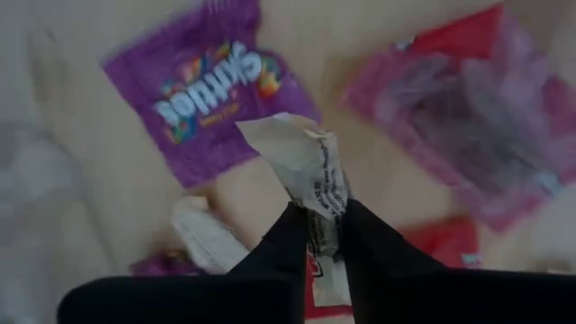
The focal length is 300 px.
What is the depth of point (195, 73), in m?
0.132
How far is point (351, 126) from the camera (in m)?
0.139
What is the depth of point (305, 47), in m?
0.128
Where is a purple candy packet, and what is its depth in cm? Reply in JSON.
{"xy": [199, 82], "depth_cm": 13.3}
